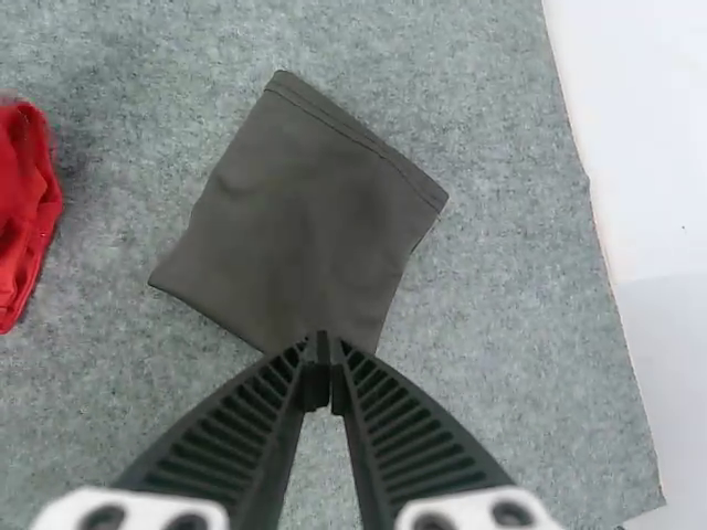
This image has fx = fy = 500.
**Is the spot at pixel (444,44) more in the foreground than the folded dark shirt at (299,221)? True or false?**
False.

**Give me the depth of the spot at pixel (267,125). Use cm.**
33.6 centimetres.

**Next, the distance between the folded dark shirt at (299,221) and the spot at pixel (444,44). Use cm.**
21.6 centimetres.

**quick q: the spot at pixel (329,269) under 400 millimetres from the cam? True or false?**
True.

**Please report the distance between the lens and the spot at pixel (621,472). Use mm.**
424 millimetres.

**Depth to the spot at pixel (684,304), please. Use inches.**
15.6 inches.

